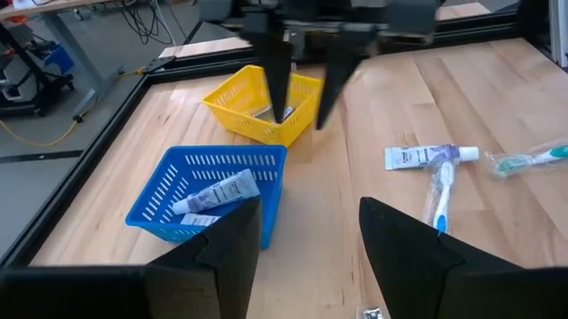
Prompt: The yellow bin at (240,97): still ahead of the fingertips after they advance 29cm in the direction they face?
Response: Yes

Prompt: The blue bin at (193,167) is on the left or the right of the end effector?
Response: Left

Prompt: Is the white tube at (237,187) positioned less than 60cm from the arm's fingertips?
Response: Yes

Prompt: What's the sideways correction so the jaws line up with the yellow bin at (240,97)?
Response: Left: 8.7cm

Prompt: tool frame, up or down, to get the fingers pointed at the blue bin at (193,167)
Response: Down

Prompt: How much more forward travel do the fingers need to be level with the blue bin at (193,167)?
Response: About 24.7cm

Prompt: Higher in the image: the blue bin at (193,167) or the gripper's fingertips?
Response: The blue bin at (193,167)

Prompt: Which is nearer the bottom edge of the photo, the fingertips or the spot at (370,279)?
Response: The spot at (370,279)

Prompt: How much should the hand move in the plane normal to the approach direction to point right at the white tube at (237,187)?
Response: Left: 6.9cm, then down: 8.9cm

